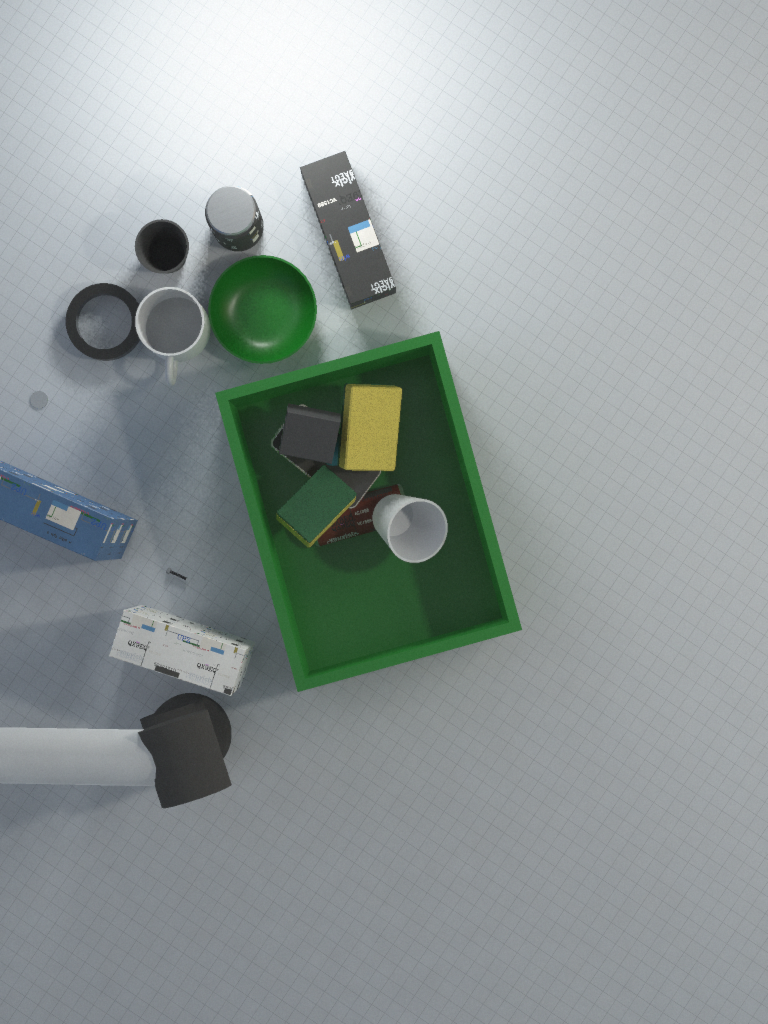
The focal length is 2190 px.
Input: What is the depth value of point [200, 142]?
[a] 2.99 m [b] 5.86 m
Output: a
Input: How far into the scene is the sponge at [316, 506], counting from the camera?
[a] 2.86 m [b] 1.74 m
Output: a
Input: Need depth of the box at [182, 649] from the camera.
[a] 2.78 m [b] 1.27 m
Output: a
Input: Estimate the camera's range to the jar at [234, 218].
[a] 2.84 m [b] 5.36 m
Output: a
